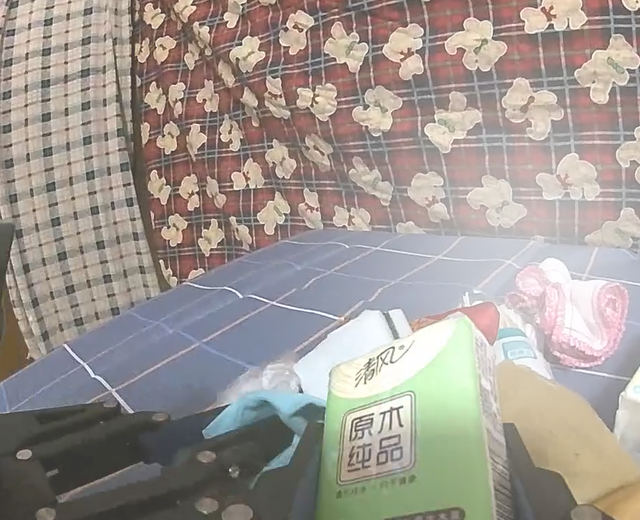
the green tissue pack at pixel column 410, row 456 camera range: 3 inches
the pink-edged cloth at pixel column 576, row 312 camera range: 9 inches
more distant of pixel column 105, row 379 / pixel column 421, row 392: pixel column 105, row 379
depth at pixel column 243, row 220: 33 inches
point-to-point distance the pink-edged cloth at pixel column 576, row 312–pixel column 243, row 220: 27 inches
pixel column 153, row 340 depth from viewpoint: 15 inches
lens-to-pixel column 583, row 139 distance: 16 inches
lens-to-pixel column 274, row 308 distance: 16 inches
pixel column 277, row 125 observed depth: 27 inches
